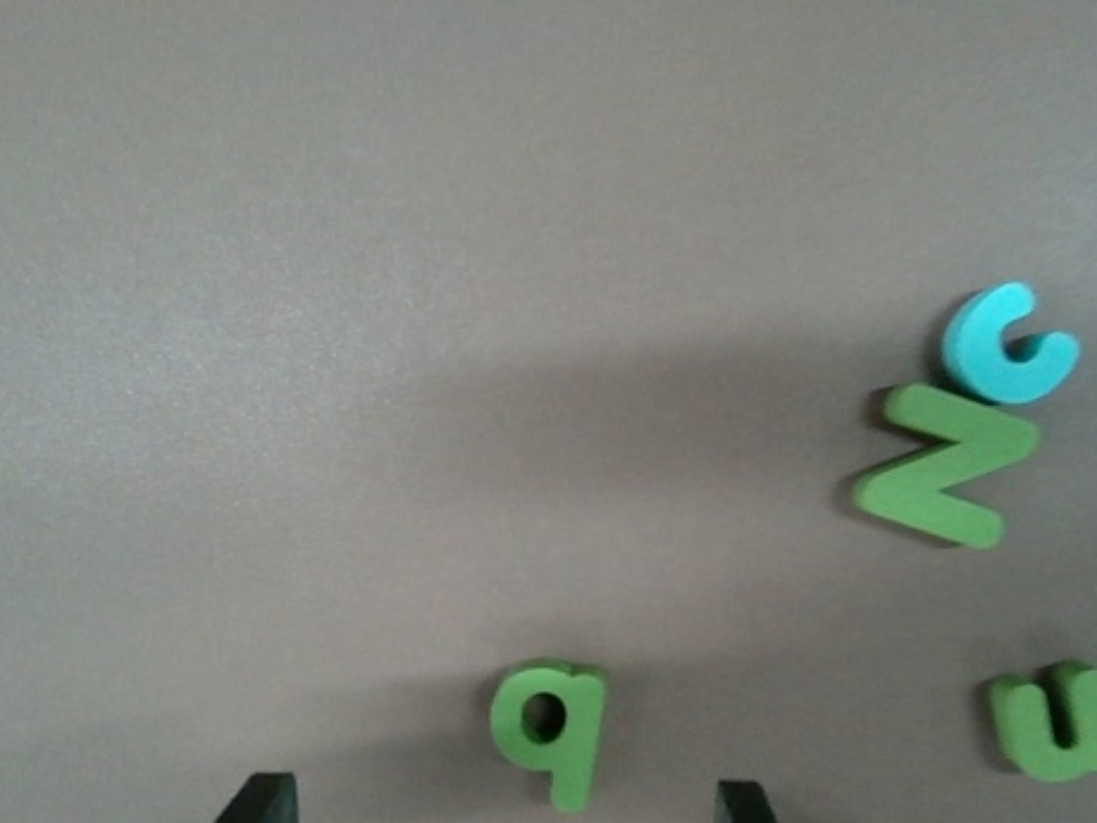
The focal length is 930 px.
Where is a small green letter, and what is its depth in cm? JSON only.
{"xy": [559, 745], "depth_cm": 20.4}
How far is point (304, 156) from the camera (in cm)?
19.6
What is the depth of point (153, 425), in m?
0.20
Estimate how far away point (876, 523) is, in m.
0.21
